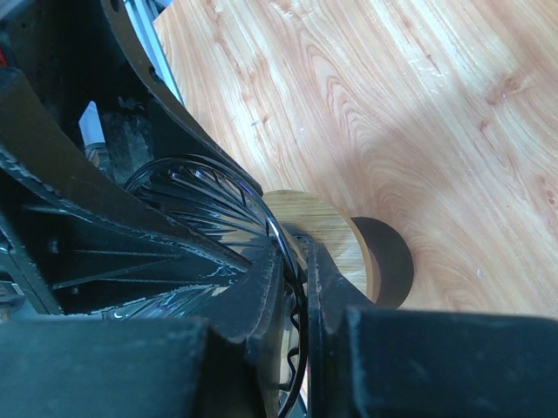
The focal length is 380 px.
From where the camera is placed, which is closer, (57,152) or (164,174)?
(57,152)

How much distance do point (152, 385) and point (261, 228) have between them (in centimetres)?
12.7

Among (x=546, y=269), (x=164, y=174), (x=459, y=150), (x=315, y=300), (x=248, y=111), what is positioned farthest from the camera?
(x=248, y=111)

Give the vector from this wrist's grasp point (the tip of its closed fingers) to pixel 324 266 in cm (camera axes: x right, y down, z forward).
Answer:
(1.4, 0.0, -3.5)

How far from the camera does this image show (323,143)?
0.361m

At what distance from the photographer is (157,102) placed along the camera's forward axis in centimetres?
15.7

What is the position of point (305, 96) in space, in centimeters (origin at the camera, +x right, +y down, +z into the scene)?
(2.7, -11.3, 37.3)

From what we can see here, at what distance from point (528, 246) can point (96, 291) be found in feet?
0.939

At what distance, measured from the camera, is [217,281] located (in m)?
0.168

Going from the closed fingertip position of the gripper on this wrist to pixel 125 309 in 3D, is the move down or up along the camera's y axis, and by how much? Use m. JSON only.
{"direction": "down", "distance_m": 0.027}

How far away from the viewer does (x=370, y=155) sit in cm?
33.7

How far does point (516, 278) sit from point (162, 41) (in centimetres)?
47.2

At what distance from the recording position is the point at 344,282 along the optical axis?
0.099 metres

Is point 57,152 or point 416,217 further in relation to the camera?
point 416,217

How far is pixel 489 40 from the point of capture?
0.289 meters

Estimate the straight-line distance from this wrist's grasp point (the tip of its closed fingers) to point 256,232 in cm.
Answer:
1.6

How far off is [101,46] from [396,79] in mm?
258

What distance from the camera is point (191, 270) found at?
161 mm

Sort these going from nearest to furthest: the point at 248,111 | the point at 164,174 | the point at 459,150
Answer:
the point at 164,174
the point at 459,150
the point at 248,111

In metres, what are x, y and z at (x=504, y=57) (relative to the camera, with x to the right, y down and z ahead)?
(0.177, -0.120, 0.283)

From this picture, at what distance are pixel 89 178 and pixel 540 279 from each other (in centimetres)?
29.9

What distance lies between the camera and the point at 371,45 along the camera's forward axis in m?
0.340

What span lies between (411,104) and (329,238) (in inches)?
7.13

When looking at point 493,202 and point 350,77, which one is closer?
point 493,202

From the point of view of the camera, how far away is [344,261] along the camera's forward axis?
0.195m

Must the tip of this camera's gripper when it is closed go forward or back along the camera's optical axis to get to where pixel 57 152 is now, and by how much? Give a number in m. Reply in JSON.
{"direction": "back", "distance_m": 0.048}

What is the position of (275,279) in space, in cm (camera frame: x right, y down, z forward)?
(-0.1, 2.0, 10.7)
